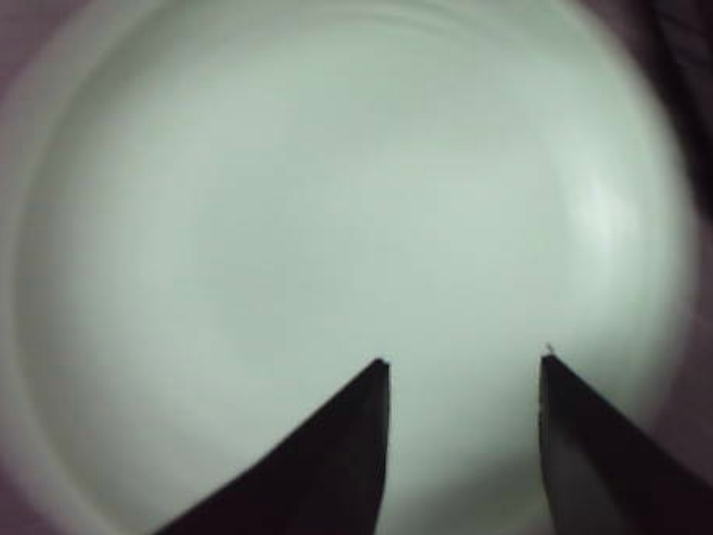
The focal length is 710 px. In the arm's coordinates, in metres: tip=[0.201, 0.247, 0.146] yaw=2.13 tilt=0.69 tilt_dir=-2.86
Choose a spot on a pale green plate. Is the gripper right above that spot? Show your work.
Pale green plate: at (326, 147)
Where the gripper would land: (381, 398)
Offset right in the image ≈ -0.024 m
Offset up in the image ≈ 0.082 m
Image right, in the arm's axes = (cos(yaw), sin(yaw)) = (cos(2.13), sin(2.13)) = (-0.531, 0.848)
Image up, in the arm's axes = (-sin(yaw), cos(yaw)) = (-0.848, -0.531)
Move = offset right × image right + offset up × image up = -0.024 × (-0.531, 0.848) + 0.082 × (-0.848, -0.531) = (-0.057, -0.064) m
Target = tip + move = (0.201, 0.247) + (-0.057, -0.064) = (0.144, 0.183) m
Distance to move = √((-0.057)² + (-0.064)²) = 0.086 m
Lined up (within 0.02 m)? 0.086 ≥ 0.02, so no
